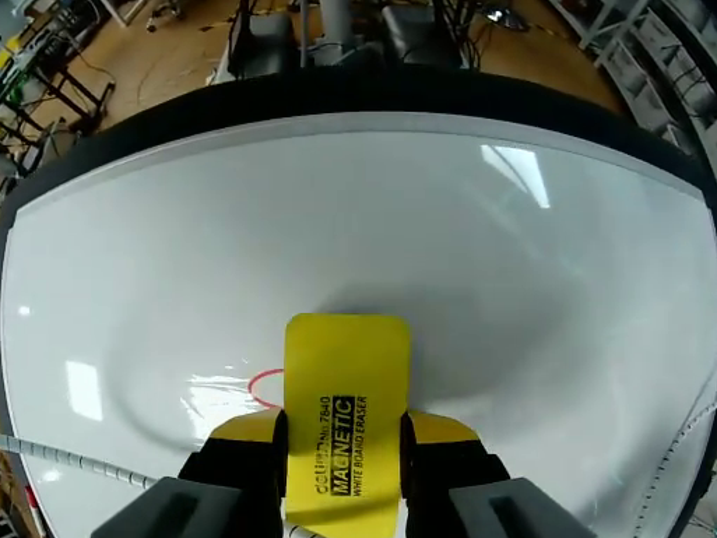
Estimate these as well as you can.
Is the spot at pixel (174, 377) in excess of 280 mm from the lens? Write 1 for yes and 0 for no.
0
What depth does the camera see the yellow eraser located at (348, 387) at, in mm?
96 mm
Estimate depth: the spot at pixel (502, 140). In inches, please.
6.2 in
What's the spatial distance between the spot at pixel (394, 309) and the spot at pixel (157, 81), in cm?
187.9 cm
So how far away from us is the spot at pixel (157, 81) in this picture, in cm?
113.2 cm
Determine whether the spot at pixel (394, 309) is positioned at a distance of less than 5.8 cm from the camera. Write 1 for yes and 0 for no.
0
